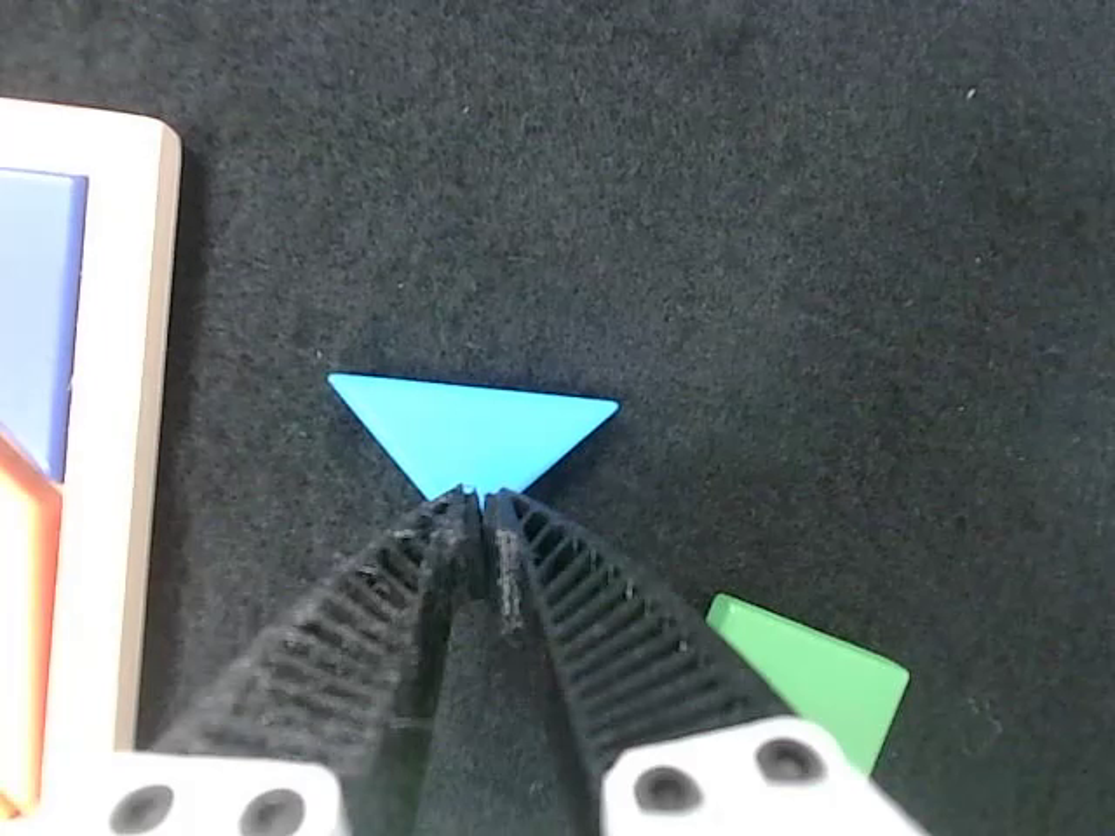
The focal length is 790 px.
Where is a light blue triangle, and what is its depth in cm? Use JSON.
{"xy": [485, 439], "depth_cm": 13.5}
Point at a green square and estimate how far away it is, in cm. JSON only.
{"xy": [842, 687], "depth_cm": 13.9}
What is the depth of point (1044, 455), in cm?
15.2
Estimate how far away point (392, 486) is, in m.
0.138
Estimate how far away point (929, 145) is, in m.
0.149
